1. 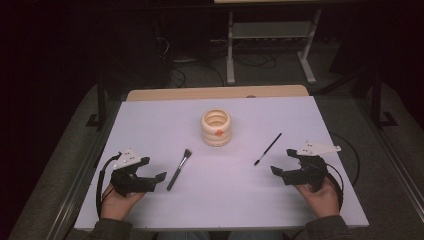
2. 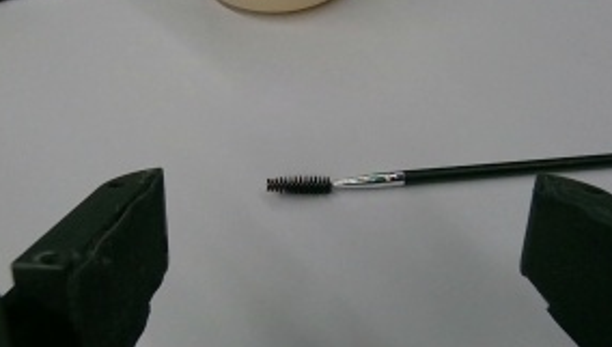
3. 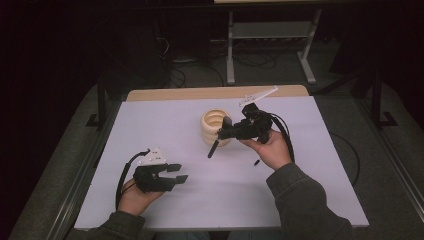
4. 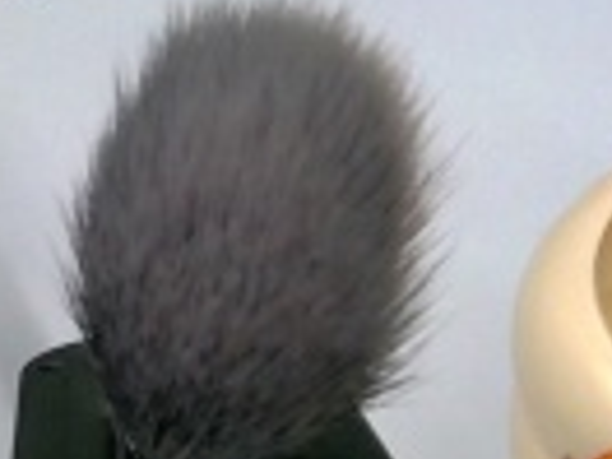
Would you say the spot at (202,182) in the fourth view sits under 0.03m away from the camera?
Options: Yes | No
No
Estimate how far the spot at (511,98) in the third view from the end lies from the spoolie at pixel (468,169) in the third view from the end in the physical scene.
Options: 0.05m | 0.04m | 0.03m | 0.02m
0.05m
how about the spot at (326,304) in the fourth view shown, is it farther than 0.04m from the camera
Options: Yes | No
Yes
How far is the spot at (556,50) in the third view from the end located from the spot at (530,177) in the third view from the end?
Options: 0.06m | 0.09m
0.09m
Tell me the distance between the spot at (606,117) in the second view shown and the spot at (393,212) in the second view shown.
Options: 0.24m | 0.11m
0.11m
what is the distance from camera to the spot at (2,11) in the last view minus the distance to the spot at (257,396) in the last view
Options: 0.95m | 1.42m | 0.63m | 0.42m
0.42m
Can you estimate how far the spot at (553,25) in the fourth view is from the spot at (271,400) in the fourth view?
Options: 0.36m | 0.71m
0.36m
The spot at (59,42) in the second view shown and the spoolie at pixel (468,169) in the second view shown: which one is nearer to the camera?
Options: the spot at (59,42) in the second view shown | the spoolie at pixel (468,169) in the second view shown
the spoolie at pixel (468,169) in the second view shown
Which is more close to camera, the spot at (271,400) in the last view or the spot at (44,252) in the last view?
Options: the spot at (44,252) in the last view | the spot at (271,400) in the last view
the spot at (271,400) in the last view
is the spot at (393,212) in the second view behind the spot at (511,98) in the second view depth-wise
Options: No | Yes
No
